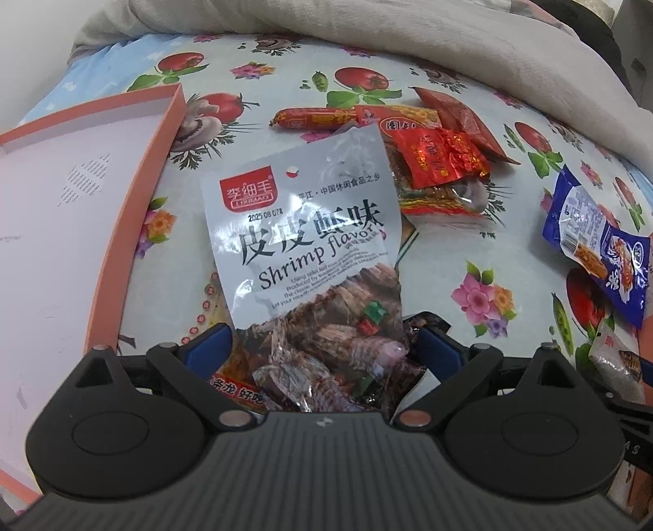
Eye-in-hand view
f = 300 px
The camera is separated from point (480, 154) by 10 inches.
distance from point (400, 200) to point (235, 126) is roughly 7 inches
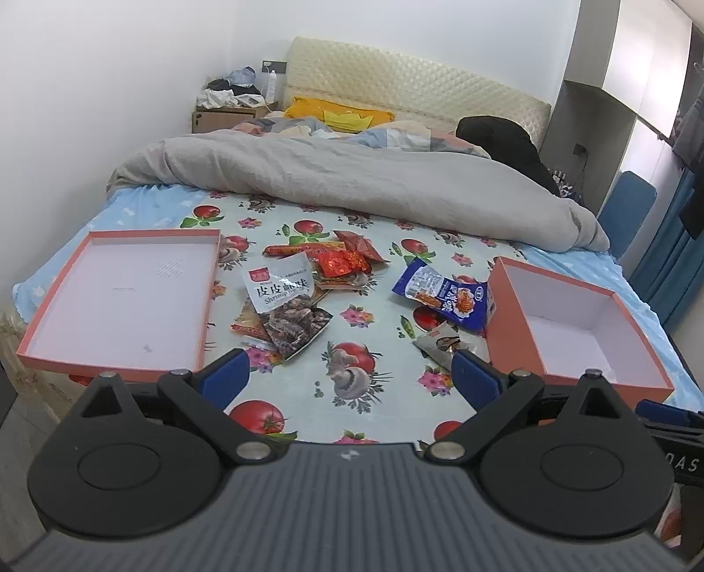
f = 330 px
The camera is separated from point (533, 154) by 51 inches.
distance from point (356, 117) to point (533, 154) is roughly 39 inches
